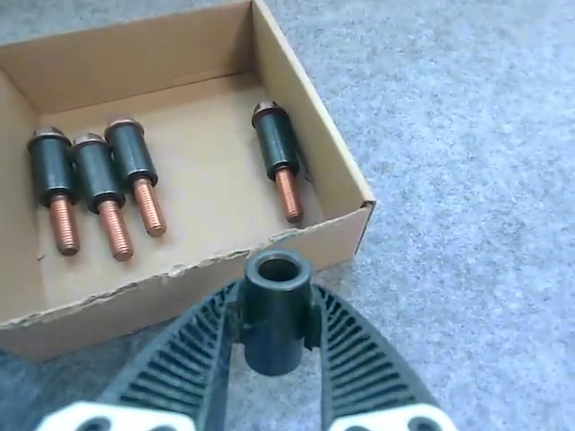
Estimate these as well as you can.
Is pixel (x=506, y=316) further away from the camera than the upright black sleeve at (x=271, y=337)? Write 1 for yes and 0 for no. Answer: 1
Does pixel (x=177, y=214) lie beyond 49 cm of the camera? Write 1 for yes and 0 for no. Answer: 0
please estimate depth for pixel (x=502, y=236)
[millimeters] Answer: around 213 mm
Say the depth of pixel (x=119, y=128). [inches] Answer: around 8.6 in
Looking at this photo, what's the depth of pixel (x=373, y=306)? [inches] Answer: around 7.6 in
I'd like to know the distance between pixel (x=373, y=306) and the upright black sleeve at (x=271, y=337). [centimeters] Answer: around 8.6 cm
